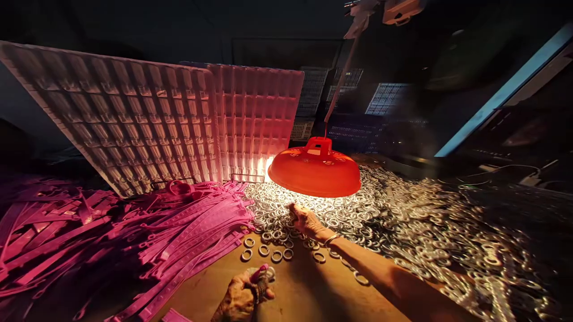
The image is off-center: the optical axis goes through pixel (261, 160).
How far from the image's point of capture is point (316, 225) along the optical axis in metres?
0.450

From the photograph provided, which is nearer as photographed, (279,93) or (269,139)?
(279,93)

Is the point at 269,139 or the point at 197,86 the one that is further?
the point at 269,139

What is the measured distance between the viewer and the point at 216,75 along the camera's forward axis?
40.3cm

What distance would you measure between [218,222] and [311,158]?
1.227 ft

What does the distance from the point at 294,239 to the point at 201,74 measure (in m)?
0.690

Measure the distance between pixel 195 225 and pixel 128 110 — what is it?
1.455 ft

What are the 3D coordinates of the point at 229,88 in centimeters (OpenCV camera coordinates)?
(-9.9, -29.6, 43.3)

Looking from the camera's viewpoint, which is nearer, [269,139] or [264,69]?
[264,69]

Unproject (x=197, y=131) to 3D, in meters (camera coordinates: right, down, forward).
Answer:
(-0.214, -0.131, 0.472)

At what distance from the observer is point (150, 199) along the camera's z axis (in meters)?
0.554

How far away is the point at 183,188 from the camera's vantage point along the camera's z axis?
56.9 centimetres

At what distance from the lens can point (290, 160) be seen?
1.261ft

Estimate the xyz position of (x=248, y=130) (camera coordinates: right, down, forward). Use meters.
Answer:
(-0.047, -0.146, 0.520)

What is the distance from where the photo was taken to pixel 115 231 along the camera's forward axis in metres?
0.370

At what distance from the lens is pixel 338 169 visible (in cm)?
36.6

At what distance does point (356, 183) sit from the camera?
1.279 feet

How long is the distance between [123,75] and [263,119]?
0.377 metres

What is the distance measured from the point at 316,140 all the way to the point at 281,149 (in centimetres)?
19.0

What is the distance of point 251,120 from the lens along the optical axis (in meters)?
0.496

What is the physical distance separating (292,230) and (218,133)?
19.80 inches
